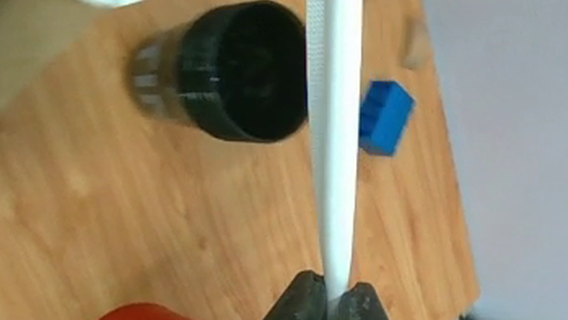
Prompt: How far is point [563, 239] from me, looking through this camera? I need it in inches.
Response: Its depth is about 28.6 inches.

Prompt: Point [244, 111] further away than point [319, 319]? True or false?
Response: true

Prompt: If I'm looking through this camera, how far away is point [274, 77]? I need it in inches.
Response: It's roughly 19.6 inches from the lens.

